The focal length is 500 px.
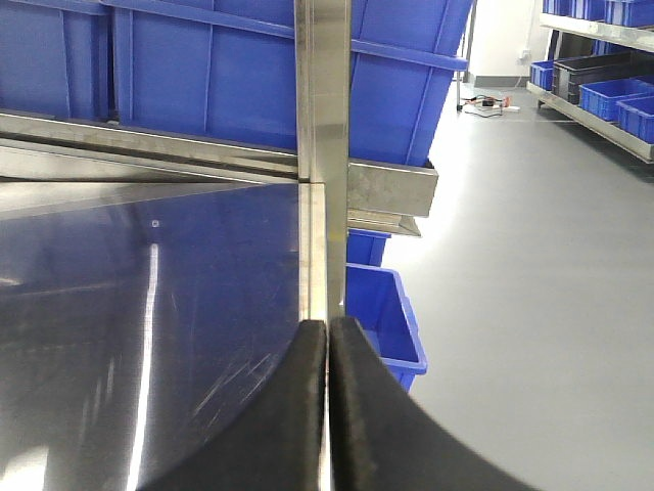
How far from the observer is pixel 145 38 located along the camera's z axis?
0.658 meters

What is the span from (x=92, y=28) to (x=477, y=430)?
1207 millimetres

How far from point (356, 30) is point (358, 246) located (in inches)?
32.87

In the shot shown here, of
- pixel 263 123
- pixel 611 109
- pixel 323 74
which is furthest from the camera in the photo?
pixel 611 109

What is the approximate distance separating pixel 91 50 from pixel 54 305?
412 millimetres

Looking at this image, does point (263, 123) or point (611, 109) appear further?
point (611, 109)

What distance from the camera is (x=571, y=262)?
2.058 m

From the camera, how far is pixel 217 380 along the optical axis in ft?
1.048

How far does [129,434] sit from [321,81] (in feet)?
1.441

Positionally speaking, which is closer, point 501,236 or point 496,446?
point 496,446

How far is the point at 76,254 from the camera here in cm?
46.5

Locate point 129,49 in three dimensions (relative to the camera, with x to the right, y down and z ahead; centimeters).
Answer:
(-25.4, -23.7, 66.6)

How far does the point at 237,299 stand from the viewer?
40.2cm

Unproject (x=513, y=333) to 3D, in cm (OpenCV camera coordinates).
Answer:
(61.2, 33.3, 164.1)

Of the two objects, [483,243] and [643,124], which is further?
[643,124]

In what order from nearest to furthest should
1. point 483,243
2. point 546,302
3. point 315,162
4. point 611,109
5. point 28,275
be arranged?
point 28,275 → point 315,162 → point 546,302 → point 483,243 → point 611,109

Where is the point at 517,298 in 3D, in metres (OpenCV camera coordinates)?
(0.698, 0.243, 1.829)

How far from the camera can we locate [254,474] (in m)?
0.060

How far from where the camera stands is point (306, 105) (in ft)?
2.008

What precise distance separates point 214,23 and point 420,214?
37.8 centimetres

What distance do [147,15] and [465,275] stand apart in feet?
5.228

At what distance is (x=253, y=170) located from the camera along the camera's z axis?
0.688 meters

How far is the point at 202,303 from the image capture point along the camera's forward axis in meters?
0.396
